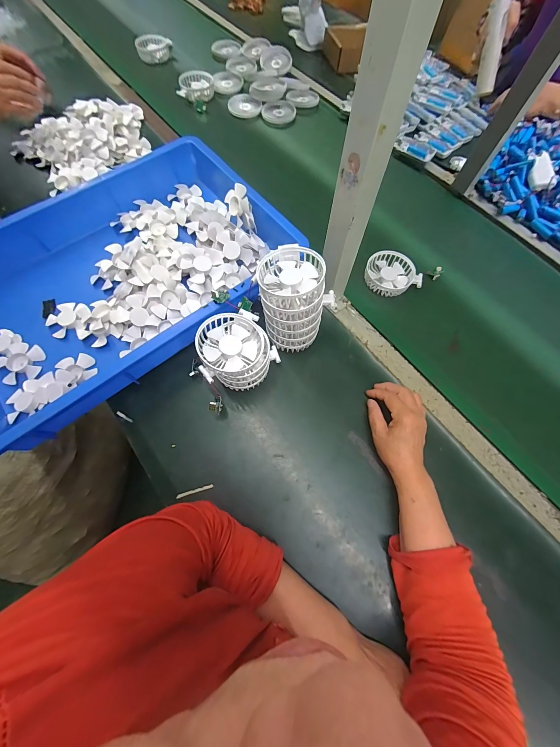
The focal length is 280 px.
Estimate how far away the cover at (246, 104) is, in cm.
73.3
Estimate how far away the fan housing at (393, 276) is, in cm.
53.2
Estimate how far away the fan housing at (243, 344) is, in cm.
38.8
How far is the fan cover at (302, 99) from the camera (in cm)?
73.7
